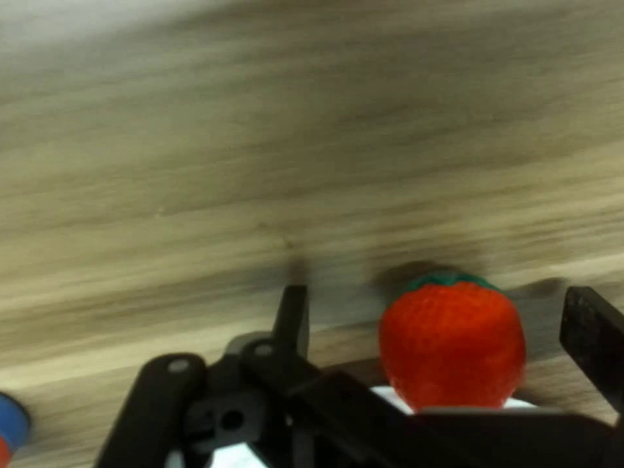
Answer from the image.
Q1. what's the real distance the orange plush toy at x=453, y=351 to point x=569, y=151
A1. Approx. 70 millimeters.

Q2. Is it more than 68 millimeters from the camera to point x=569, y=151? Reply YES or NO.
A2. YES.

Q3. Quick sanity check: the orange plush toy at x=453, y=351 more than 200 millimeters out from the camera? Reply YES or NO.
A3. NO.

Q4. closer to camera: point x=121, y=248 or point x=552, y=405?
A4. Point x=121, y=248.

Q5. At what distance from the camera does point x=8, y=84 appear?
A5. Approx. 136 millimeters.

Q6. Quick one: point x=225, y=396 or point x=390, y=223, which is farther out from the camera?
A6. Point x=390, y=223.

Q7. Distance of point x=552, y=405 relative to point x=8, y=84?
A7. Approx. 221 millimeters.

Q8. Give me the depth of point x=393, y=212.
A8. Approx. 151 millimeters.

